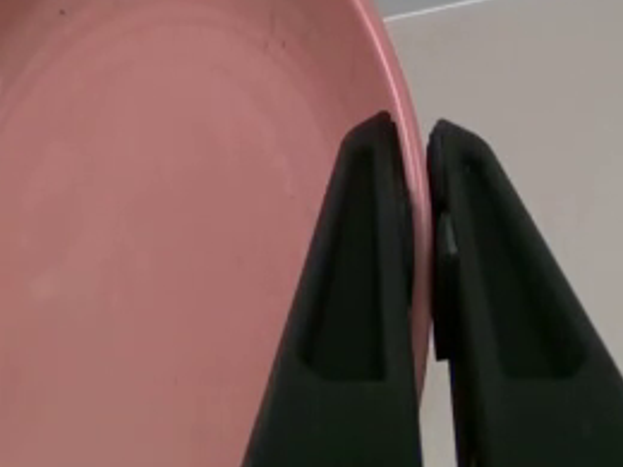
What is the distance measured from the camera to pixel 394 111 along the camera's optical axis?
0.364ft

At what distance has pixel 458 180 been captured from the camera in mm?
103

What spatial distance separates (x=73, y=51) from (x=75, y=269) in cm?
4.9

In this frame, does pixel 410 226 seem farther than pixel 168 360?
No

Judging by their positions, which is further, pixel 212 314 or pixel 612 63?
pixel 612 63

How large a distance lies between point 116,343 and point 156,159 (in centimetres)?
3.9

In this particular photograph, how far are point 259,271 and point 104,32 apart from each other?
0.224 ft

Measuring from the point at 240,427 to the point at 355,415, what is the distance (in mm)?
75

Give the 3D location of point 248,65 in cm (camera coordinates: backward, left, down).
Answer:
(-15.0, 1.3, -3.3)

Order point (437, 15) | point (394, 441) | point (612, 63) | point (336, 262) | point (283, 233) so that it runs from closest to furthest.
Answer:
1. point (394, 441)
2. point (336, 262)
3. point (283, 233)
4. point (612, 63)
5. point (437, 15)

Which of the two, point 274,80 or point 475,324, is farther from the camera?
point 274,80

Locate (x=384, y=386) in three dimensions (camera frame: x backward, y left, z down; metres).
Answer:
(-0.077, -0.007, 0.015)

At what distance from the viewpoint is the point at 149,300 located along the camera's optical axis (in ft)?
0.536

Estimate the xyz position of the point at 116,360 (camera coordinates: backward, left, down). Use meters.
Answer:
(-0.167, 0.041, 0.026)

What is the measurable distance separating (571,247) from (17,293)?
0.365 m

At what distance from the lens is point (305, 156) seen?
141 mm

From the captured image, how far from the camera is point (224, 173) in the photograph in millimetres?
154

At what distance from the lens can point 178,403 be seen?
0.155 metres

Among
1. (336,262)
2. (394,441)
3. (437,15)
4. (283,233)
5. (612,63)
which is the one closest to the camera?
(394,441)

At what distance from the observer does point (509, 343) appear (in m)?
0.085

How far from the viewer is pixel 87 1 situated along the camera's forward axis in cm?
17.1

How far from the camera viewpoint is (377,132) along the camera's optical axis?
11.2 centimetres

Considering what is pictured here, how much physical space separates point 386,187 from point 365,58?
0.030m
